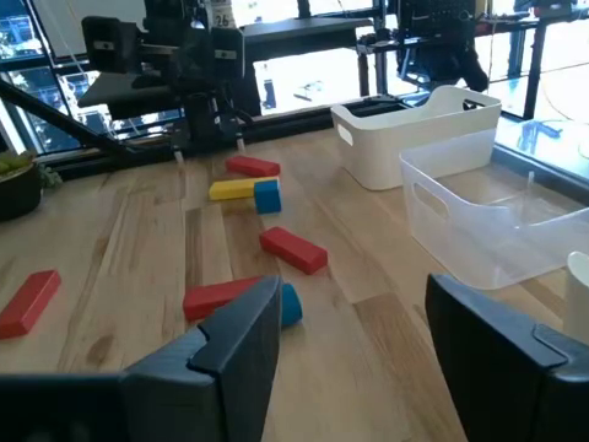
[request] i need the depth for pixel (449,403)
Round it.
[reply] Its depth is about 23 cm.
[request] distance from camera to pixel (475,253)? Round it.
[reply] 30 cm, roughly.
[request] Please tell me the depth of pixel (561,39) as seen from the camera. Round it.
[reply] 350 cm or so.
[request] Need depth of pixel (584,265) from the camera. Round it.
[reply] It's roughly 21 cm from the lens.
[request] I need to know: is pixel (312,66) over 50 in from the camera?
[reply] Yes
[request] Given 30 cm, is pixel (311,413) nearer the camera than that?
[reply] Yes
